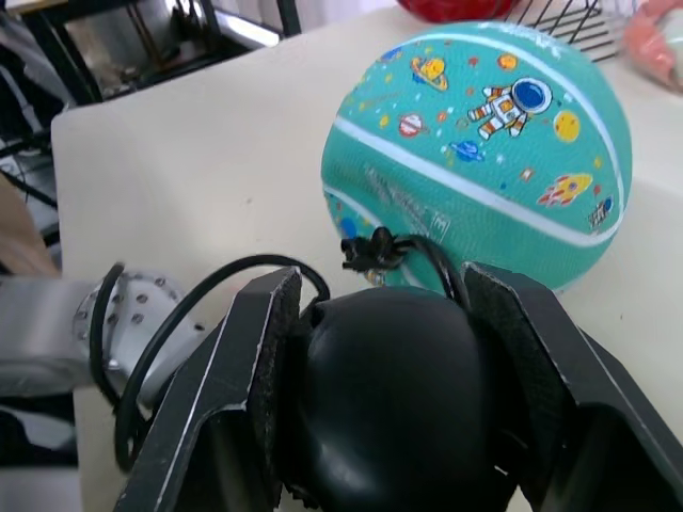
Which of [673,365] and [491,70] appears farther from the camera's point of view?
[673,365]

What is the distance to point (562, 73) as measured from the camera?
6.59 inches

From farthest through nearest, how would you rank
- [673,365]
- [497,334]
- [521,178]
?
[673,365]
[521,178]
[497,334]

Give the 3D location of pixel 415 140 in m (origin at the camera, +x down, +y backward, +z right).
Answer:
(-0.049, -0.179, 0.033)

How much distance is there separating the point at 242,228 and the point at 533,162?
0.826 ft

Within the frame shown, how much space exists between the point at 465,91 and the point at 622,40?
439mm

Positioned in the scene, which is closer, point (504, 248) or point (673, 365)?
point (504, 248)

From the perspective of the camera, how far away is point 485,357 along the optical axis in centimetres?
7.1

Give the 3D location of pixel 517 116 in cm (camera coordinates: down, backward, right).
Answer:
(-5.5, -16.6, 7.2)

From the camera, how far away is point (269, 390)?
0.067 m

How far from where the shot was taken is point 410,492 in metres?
0.060

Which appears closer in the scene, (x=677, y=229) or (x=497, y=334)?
(x=497, y=334)

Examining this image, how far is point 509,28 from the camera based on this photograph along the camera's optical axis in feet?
0.593

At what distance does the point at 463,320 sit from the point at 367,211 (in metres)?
0.137

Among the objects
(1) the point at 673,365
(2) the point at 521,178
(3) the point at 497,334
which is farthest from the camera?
(1) the point at 673,365

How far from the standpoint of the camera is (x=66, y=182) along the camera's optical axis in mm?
466

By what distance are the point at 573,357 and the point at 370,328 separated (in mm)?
32

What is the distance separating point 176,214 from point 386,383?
365mm

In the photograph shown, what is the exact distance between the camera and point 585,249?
0.184 meters

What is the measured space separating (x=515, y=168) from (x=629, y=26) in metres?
0.432

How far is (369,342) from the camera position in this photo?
7.1 cm

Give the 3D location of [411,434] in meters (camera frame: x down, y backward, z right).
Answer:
(0.028, -0.063, 0.011)

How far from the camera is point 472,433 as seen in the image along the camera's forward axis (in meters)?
0.064
